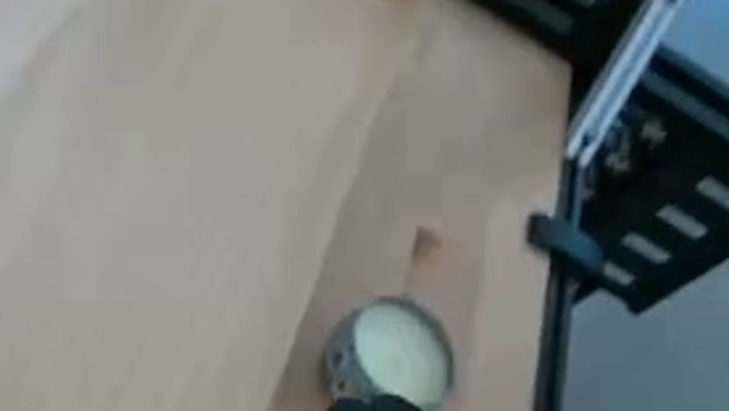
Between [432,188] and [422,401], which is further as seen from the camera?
[432,188]

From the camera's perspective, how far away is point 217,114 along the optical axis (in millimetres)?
277

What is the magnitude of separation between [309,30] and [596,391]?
5.176ft

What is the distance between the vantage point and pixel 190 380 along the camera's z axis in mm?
216

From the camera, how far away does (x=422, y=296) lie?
482 mm

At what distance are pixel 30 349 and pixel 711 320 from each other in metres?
2.105

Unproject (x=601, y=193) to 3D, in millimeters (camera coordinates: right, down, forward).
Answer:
(208, -9, 785)

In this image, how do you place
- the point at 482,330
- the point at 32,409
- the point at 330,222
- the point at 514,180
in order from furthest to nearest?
1. the point at 514,180
2. the point at 482,330
3. the point at 330,222
4. the point at 32,409

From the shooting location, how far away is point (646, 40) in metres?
0.644

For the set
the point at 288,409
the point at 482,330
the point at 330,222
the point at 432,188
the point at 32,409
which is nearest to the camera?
the point at 32,409

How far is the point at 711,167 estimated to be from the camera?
0.740 m

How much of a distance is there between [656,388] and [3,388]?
1839mm

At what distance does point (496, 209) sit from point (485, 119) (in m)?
0.081

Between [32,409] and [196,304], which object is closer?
[32,409]

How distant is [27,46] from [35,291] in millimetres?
86

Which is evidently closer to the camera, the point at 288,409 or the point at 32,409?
the point at 32,409

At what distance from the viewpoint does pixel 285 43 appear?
1.032ft

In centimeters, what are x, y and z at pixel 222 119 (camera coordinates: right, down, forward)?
(-4.7, -2.7, 27.7)

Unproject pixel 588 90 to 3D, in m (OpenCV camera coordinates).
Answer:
(0.169, -0.086, 0.680)

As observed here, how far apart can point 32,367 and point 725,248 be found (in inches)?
27.80

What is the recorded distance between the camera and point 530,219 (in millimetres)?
568

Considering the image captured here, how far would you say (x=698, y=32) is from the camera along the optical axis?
298.4 cm

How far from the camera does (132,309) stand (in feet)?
0.720
